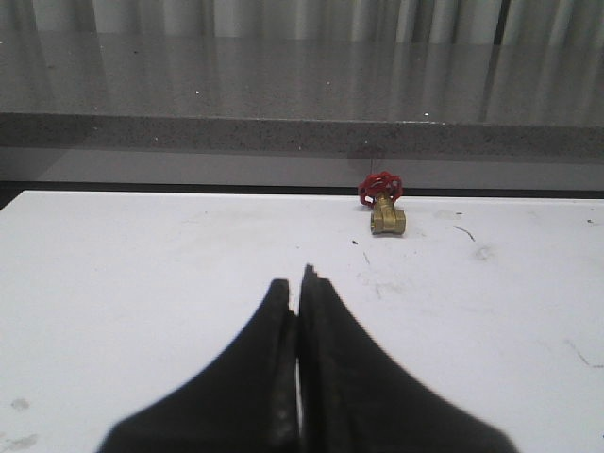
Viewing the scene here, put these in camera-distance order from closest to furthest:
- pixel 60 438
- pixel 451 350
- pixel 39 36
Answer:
pixel 60 438, pixel 451 350, pixel 39 36

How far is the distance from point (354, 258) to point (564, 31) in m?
1.003

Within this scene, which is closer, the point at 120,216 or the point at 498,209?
the point at 120,216

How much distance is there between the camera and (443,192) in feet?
1.930

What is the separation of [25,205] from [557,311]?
55.2 cm

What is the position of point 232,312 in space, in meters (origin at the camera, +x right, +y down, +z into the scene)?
(-0.057, 0.087, 0.375)

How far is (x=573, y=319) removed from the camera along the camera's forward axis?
0.383 metres

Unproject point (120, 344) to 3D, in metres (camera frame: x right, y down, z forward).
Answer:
(-0.133, 0.101, 0.339)

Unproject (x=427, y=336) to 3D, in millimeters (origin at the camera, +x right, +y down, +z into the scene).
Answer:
(96, 101, 359)

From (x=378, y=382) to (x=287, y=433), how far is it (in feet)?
0.059

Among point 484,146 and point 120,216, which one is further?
point 484,146

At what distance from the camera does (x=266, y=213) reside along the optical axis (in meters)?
0.530

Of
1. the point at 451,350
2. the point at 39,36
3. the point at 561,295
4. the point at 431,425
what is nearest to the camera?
the point at 431,425

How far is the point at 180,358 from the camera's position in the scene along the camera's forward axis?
330mm

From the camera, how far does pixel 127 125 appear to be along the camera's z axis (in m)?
0.536

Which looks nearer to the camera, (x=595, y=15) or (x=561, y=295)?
(x=561, y=295)

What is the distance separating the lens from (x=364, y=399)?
0.067 meters

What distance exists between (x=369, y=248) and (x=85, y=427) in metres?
0.289

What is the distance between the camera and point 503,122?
0.546 meters

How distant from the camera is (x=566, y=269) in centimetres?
44.7

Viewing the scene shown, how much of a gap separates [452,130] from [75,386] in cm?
45.1

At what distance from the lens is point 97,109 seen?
546 millimetres
